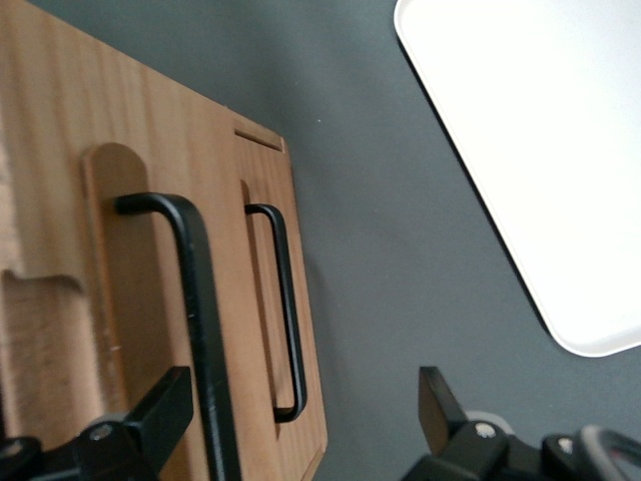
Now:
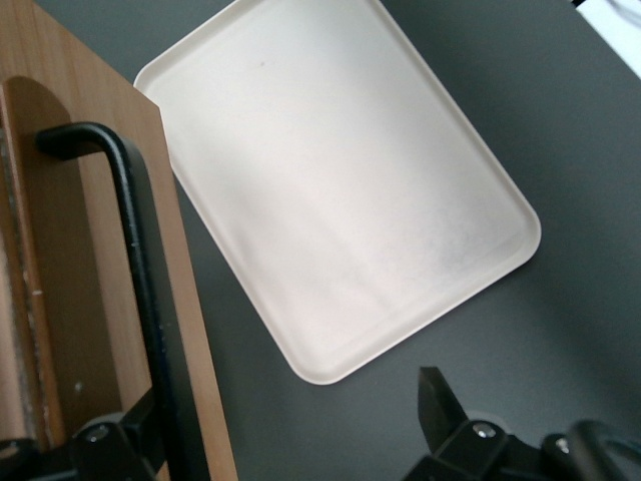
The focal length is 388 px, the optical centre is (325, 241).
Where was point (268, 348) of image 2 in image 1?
[522, 309]
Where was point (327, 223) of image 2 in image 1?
[616, 183]
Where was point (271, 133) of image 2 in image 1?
[562, 71]
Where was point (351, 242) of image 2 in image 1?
out of view
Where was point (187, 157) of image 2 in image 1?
[453, 93]
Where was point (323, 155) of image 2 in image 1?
[626, 102]
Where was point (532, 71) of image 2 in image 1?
out of view
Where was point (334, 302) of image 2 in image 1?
[609, 271]
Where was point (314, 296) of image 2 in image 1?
[586, 262]
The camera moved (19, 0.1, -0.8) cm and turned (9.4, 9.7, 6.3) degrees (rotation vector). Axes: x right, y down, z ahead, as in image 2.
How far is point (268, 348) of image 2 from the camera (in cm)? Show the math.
Match in image 1: (522, 309)
Lens distortion: small
Without the rotation = (522, 309) rotated by (-9.4, -9.7, -6.3) degrees = (460, 352)
Disparity in x = 460 − 268 = 192 px
Pixels from centre = 460 − 325 = 135 px
Depth = (focal length × move right − pixels from centre × move ahead) / disparity = (388 × 19 − 135 × (-0.8)) / 192 = (7372 − (-108)) / 192 = 7480 / 192 = 39.0 cm
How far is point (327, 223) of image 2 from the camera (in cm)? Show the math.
Match in image 1: (616, 183)
Lens distortion: small
Without the rotation = (616, 183) rotated by (-9.4, -9.7, -6.3) degrees = (517, 225)
Disparity in x = 517 − 327 = 190 px
Pixels from centre = 517 − 325 = 192 px
Depth = (focal length × move right − pixels from centre × move ahead) / disparity = (388 × 19 − 192 × (-0.8)) / 190 = (7372 − (-153.6)) / 190 = 7525.6 / 190 = 39.6 cm
